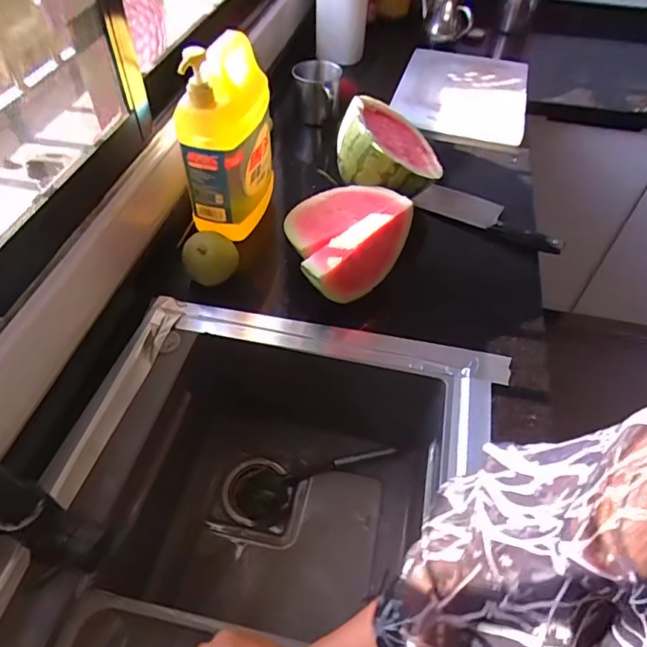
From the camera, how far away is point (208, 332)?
725 millimetres

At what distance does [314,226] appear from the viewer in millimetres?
774

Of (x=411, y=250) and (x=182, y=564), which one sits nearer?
(x=182, y=564)

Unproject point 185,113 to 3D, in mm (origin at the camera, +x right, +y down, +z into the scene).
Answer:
(-181, -275, 658)

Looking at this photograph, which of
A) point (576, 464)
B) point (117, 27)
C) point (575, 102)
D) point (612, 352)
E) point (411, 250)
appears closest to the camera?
point (576, 464)

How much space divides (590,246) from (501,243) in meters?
0.854

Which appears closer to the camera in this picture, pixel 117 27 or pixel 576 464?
pixel 576 464

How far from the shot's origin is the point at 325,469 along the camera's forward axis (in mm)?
824

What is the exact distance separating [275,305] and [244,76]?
37.4 cm

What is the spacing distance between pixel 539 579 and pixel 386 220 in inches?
20.44

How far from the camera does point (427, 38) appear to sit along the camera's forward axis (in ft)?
4.363

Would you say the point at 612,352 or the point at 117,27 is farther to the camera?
the point at 612,352

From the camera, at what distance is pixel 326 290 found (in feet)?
2.302

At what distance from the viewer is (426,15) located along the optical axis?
4.249ft

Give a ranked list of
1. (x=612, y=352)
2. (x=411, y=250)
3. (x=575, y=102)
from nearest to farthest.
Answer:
(x=411, y=250)
(x=575, y=102)
(x=612, y=352)

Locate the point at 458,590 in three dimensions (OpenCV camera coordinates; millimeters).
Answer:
(84, 166, 311)

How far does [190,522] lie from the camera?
0.757 meters

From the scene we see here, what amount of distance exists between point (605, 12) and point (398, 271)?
877 mm

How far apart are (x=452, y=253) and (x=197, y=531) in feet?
2.123

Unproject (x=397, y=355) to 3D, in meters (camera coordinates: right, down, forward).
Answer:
(0.104, 0.046, 0.707)

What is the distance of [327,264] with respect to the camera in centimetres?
68.1

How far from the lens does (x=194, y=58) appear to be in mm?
616

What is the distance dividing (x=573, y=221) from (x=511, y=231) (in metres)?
0.904
